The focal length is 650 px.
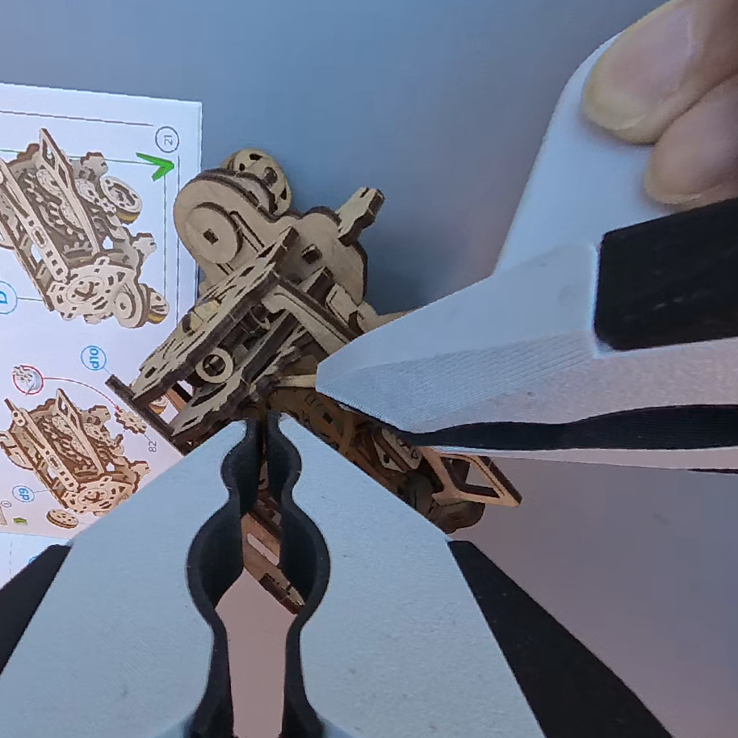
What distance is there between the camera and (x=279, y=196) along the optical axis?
167 mm

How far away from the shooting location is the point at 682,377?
8.6cm

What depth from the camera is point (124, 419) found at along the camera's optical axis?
212mm

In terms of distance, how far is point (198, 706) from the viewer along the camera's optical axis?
0.065 meters

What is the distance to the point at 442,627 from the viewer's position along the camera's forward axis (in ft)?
0.262

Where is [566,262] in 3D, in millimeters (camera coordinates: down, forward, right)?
(-12, 89, 23)

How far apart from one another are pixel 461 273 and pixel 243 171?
0.240 feet

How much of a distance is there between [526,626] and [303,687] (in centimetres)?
3.0

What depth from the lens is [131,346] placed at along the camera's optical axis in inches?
8.00

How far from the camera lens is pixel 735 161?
9.1cm

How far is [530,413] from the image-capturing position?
0.103 m

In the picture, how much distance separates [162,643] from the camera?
0.072 m

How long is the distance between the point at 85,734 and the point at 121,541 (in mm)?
33

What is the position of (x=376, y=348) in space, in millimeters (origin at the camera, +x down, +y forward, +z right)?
(-3, 117, 0)

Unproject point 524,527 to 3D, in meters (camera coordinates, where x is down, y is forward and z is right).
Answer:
(0.060, 0.246, 0.056)
